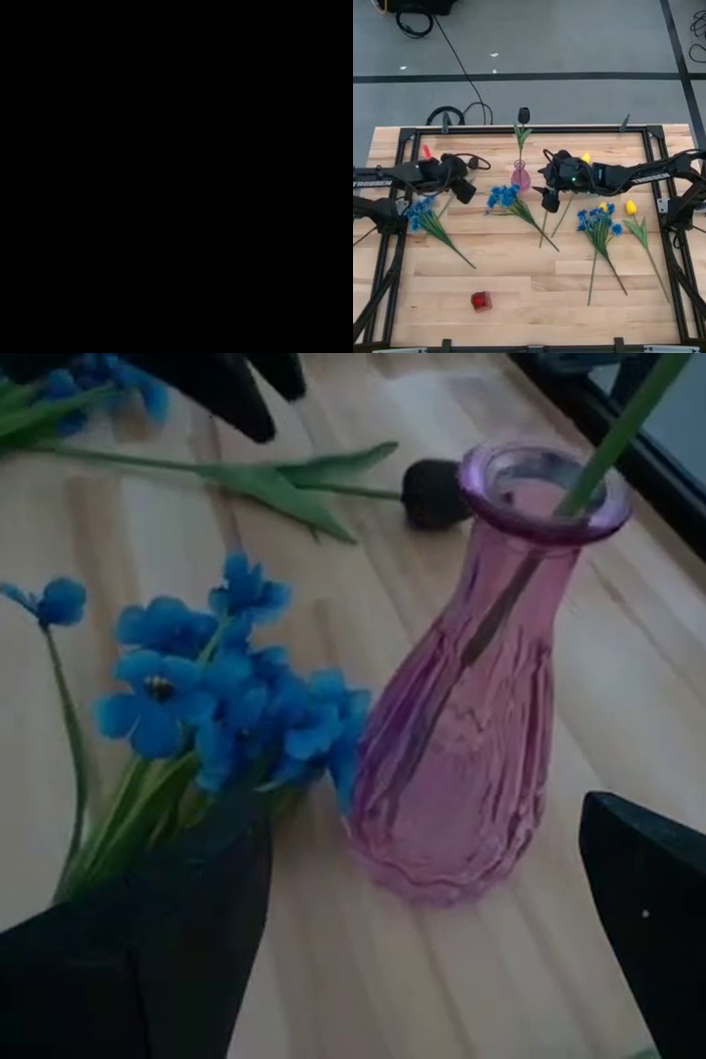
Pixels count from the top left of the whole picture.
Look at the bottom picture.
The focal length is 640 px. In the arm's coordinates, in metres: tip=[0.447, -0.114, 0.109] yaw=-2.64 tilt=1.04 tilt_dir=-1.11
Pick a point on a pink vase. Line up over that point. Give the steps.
Pink vase: pixel (477, 707)
Where the gripper would land: (385, 1002)
Error right in the picture ≈ 0.017 m
Error up in the picture ≈ 0.047 m
Picture right, in the arm's axes = (cos(yaw), sin(yaw)) = (cos(-2.64), sin(-2.64)) = (-0.877, -0.481)
Picture up, in the arm's axes = (-sin(yaw), cos(yaw)) = (0.481, -0.877)
Move = error right × picture right + error up × picture up = 0.017 × (-0.877, -0.481) + 0.047 × (0.481, -0.877) = (0.008, -0.049) m
New position = tip + move = (0.447, -0.114) + (0.008, -0.049) = (0.455, -0.163) m
Distance to move = √(0.008² + (-0.049)²) = 0.050 m
Lined up already (within 0.02 m)? 0.050 ≥ 0.02, so no
